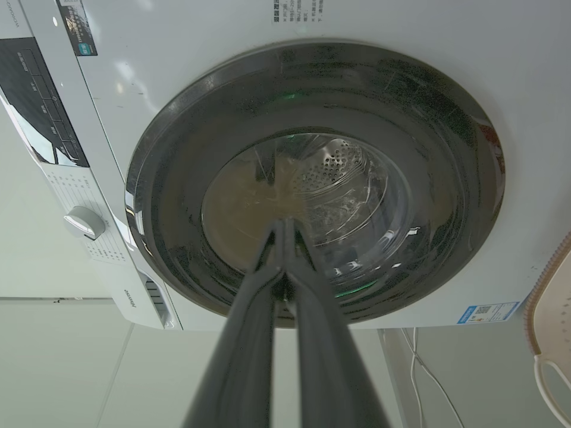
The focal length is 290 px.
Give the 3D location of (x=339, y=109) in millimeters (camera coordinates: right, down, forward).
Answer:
(55, -108, 300)

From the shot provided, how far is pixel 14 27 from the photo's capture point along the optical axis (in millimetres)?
275

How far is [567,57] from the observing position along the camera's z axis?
0.31 m

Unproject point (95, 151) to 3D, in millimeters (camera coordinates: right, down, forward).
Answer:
(-237, -79, 358)

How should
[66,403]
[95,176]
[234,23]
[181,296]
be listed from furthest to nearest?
1. [66,403]
2. [181,296]
3. [95,176]
4. [234,23]

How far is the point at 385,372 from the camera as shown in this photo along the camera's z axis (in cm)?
125.5

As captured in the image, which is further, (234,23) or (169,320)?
(169,320)

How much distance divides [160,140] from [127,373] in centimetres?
110.1

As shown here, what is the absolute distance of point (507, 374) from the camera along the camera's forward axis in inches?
27.47

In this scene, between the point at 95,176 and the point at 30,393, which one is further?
the point at 30,393

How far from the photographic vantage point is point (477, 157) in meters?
0.33

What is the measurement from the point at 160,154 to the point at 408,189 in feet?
1.01

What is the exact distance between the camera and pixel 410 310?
0.59m

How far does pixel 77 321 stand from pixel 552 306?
154.3 centimetres

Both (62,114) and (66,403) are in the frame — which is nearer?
(62,114)

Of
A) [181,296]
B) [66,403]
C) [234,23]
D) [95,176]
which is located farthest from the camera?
[66,403]

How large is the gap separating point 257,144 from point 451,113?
0.673 ft

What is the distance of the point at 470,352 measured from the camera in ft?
2.76

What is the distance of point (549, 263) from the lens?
1.306 feet

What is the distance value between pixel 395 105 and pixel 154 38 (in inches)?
9.67

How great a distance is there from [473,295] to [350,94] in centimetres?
50.3

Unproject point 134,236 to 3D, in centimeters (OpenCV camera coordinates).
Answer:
(-20.5, 3.0, 39.4)

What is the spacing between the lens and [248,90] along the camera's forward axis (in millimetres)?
272
